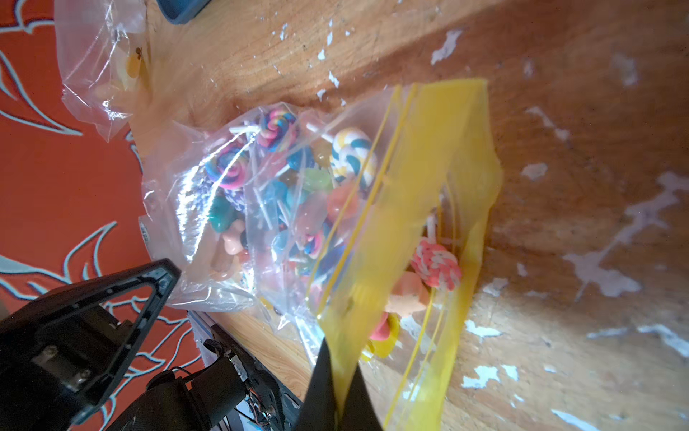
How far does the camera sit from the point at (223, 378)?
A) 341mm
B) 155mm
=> A
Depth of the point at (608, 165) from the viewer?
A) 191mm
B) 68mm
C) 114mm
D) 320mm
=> B
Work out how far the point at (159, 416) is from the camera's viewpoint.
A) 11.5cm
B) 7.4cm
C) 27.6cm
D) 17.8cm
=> C
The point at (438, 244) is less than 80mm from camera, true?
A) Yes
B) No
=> B
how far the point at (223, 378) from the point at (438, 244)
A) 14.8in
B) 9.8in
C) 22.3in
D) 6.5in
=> A
